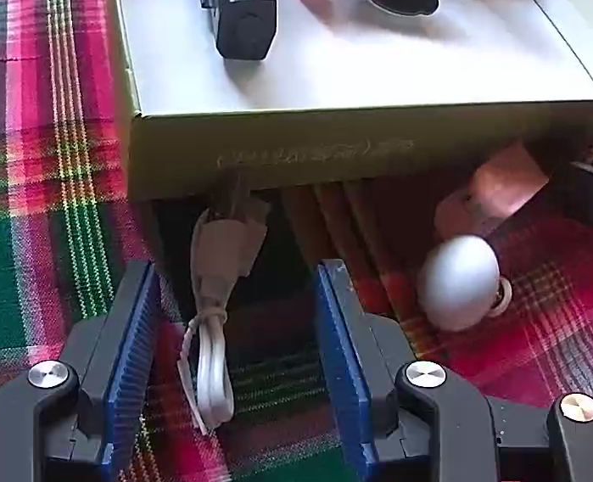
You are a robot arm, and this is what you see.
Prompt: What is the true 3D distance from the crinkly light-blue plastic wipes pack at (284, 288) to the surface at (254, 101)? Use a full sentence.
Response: This photo doesn't show any crinkly light-blue plastic wipes pack.

Prompt: Please verify whether the lens is less than 10 inches from the shallow green-sided box at (356, 152).
Response: yes

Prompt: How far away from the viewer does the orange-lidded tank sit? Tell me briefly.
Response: I can't spot any orange-lidded tank.

Prompt: How much distance separates the camera from the surface at (187, 148)? Tell me briefly.
Response: Around 4.7 inches.

Prompt: Relative to the camera, is the surface at (181, 220) nearer than the surface at (286, 89)?
Response: yes

